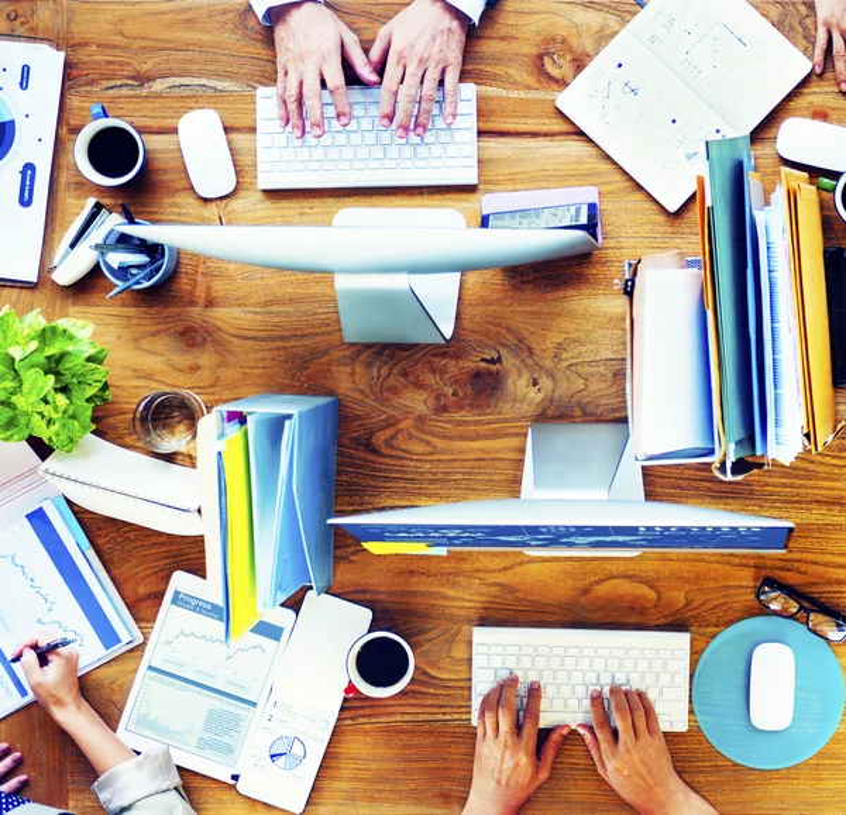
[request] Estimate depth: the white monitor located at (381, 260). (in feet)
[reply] 4.2
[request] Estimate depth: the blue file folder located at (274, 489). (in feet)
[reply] 4.5
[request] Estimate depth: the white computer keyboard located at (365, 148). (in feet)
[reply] 5.1
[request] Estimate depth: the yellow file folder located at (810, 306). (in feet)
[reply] 4.2
